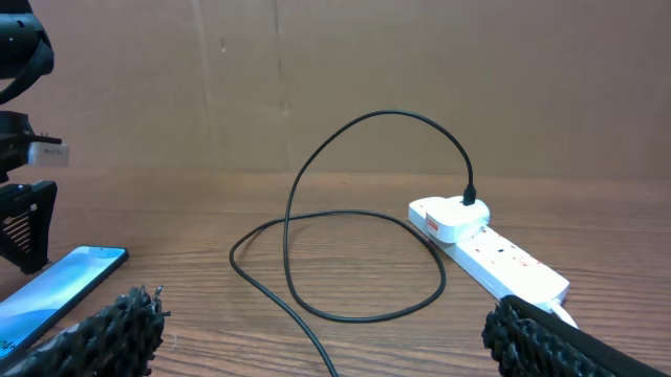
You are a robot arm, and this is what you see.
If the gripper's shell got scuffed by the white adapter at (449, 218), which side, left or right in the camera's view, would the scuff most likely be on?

right

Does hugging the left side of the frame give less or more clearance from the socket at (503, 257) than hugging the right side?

more

